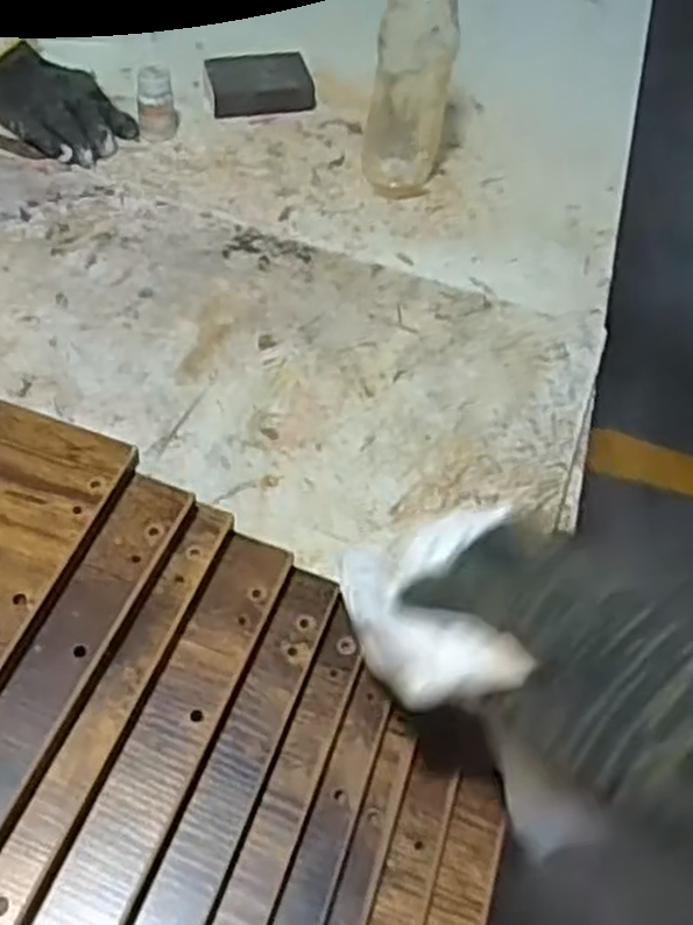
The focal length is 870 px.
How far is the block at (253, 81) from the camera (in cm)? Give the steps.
Edge pixels: (210, 89), (313, 80)
Physical size: about 9.9 cm
Size in pixels = sqrt((313 - 210)^2 + (89 - 80)^2) = 103 px
Distance from the camera = focal length * physical size / size in pixels = 870 * 9.9 / 103 = 83.6 cm
